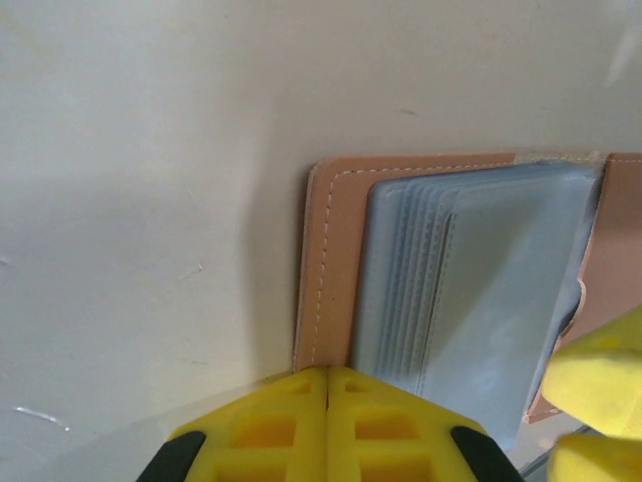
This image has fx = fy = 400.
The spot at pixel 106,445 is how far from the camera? 7.1 cm
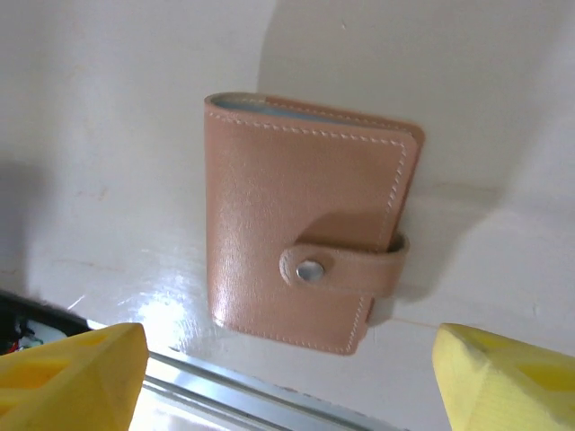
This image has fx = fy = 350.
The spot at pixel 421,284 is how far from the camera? 14.6 cm
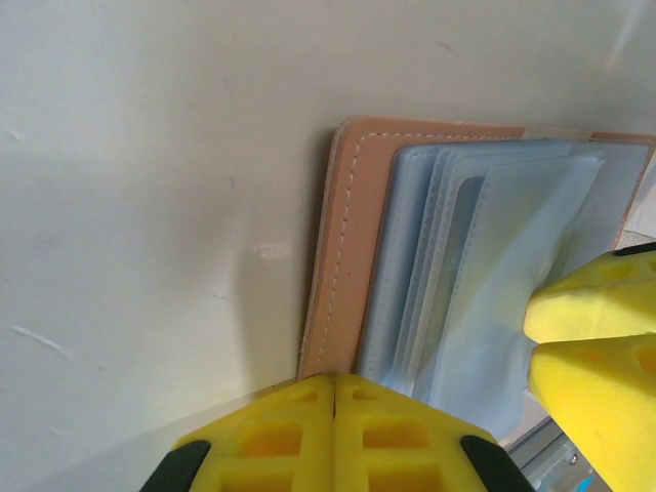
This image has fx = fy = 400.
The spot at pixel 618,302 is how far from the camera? 11.9 cm
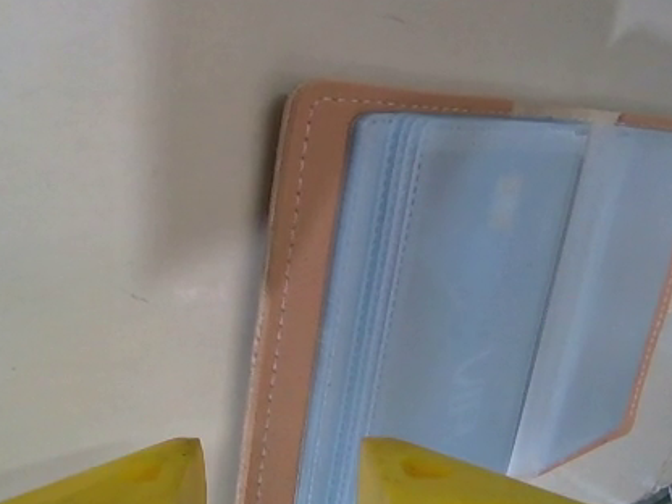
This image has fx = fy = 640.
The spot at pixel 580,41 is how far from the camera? 15.1 cm
